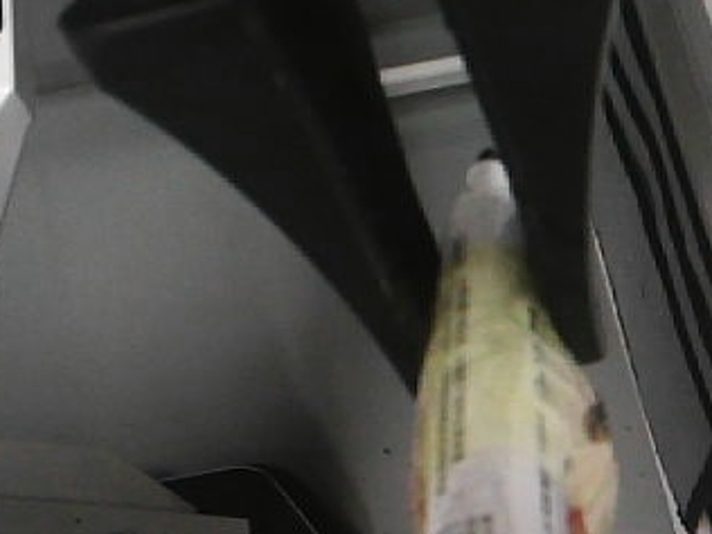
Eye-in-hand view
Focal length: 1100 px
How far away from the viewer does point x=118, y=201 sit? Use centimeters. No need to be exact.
129 cm
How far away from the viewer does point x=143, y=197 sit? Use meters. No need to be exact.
1.29 m
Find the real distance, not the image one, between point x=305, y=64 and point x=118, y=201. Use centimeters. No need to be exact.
120 cm
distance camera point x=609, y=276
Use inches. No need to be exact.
25 in
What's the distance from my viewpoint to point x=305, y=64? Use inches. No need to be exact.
5 in
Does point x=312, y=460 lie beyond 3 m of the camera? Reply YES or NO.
NO
